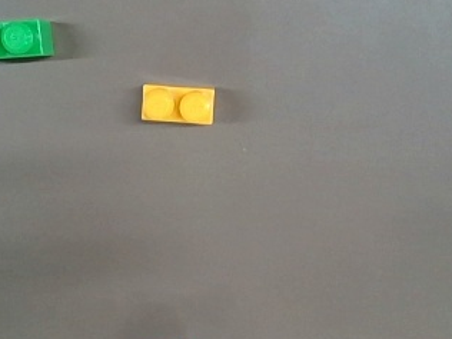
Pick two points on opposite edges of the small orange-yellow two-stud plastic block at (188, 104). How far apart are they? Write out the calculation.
True size: about 6.2 cm
Edges: (143, 102), (213, 106)
Apparent size = sqrt((213 - 143)^2 + (106 - 102)^2) = 70 px
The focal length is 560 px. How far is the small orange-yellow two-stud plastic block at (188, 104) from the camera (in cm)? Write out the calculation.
Distance from the camera = focal length * true size / apparent size = 560 * 6.2 / 70 = 49.6 cm
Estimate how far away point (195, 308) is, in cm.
55.9
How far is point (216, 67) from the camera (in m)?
0.511
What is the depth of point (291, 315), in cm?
56.0
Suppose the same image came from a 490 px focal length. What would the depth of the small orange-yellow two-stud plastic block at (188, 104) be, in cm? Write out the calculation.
Distance from the camera = focal length * true size / apparent size = 490 * 6.2 / 70 = 43.4 cm
